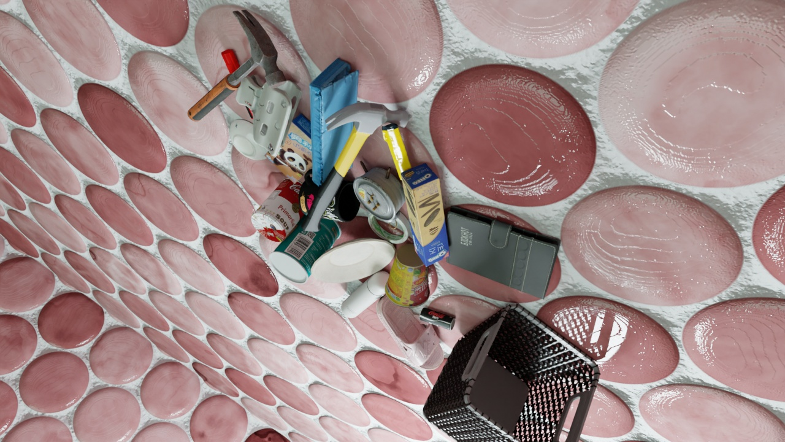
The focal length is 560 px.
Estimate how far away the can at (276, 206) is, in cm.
122.9
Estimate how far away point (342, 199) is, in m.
1.095
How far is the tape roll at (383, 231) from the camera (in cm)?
116.9
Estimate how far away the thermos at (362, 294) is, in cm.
138.3
